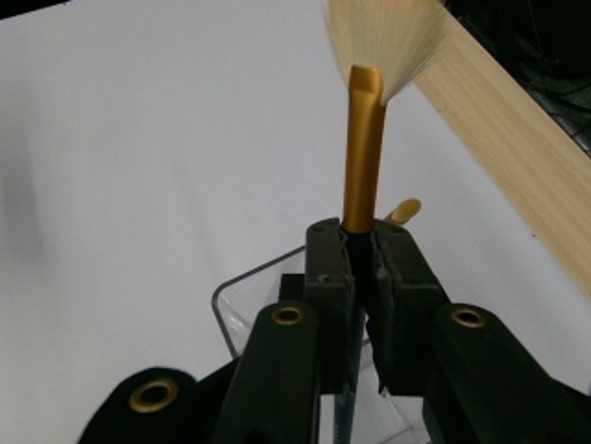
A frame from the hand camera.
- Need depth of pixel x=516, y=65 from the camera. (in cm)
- The depth is 129 cm.
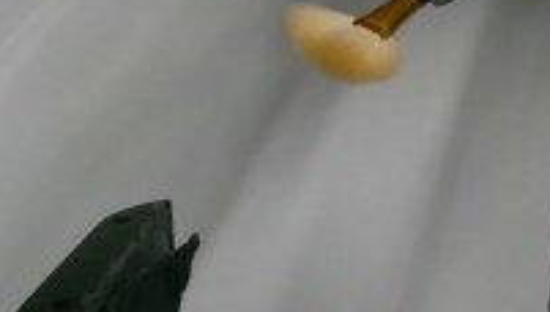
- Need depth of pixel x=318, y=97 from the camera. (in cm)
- The depth is 26 cm.
